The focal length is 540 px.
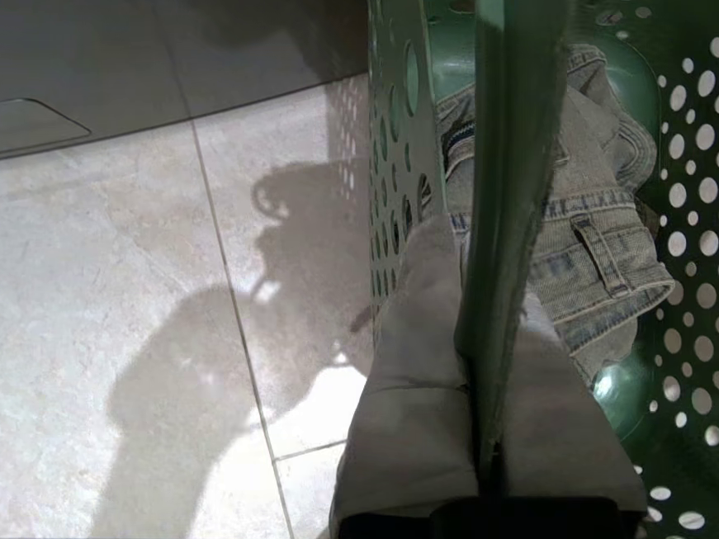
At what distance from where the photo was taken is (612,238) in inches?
12.43

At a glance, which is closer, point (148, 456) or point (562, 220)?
point (562, 220)

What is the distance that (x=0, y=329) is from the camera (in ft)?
2.034

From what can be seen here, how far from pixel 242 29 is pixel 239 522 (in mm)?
515

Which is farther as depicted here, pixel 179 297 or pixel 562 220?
pixel 179 297

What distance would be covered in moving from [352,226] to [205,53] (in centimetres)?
24.9

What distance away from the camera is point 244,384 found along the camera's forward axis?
0.628 meters

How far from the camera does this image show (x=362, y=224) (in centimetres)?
64.0

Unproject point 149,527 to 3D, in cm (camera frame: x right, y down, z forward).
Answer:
(-23.1, 28.5, 61.7)

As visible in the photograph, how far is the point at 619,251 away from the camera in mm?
316

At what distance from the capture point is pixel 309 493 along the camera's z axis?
62.5cm

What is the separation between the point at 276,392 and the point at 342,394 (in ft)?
0.248

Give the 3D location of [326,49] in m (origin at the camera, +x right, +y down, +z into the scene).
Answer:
(-0.032, -0.218, 0.532)

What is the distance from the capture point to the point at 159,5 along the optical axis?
0.384 m

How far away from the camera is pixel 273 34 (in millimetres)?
472

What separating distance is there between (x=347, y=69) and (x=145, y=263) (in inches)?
12.41

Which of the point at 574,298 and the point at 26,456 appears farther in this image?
the point at 26,456

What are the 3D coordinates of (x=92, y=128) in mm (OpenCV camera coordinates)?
(-271, -144, 569)

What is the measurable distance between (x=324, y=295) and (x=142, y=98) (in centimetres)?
27.7

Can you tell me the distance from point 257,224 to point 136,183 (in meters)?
0.142

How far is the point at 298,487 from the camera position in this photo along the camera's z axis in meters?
0.625
